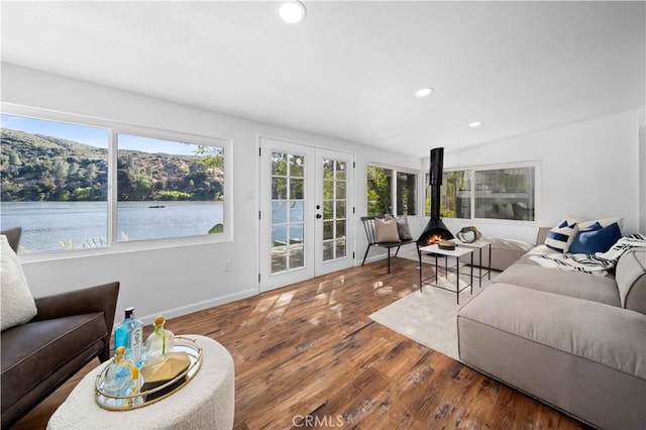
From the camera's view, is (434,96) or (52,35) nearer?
(52,35)

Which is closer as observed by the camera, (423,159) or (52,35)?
(52,35)

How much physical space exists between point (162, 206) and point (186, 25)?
5.35 feet

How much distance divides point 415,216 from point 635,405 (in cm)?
460

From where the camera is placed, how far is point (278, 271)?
3219mm

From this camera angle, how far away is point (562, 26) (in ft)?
5.08

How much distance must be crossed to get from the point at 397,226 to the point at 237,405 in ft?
11.6

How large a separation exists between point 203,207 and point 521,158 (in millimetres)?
5190

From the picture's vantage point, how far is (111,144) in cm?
213

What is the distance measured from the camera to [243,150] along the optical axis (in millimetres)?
2832

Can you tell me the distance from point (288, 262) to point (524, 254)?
10.7ft

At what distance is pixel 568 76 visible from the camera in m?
2.19

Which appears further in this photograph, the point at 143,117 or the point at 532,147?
the point at 532,147

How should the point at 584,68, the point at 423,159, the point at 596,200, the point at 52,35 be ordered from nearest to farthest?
1. the point at 52,35
2. the point at 584,68
3. the point at 596,200
4. the point at 423,159

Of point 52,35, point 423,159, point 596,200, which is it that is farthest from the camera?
point 423,159

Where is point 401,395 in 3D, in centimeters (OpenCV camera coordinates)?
(48, 110, 146)

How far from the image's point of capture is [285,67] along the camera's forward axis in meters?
1.87

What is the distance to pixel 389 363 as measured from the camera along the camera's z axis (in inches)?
68.4

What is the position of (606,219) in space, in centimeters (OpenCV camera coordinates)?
(381, 6, 321)

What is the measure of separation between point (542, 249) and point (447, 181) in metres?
2.37

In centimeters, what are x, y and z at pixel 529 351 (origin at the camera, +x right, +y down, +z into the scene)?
(121, 80, 140)

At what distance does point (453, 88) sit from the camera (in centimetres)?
231

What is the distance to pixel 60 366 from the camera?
1.23 meters
